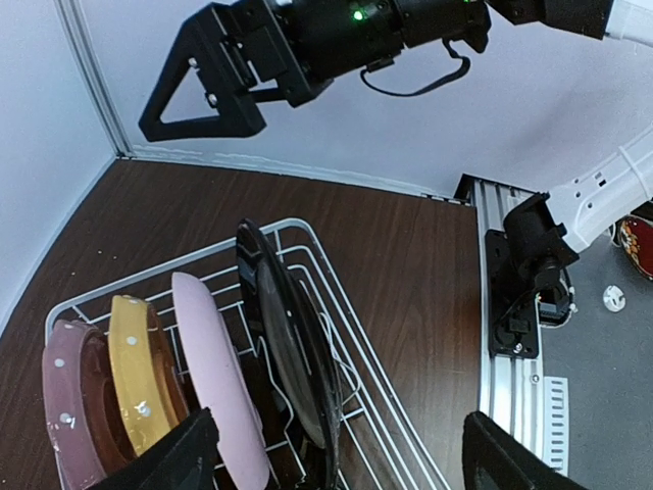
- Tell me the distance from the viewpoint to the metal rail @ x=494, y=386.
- I'd say 36.0 cm.
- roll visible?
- No.
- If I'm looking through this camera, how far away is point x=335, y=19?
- Close to 14.9 cm.
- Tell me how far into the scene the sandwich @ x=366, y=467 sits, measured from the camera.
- I can't see the sandwich here.
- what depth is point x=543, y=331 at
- Looks like 39.6 cm.
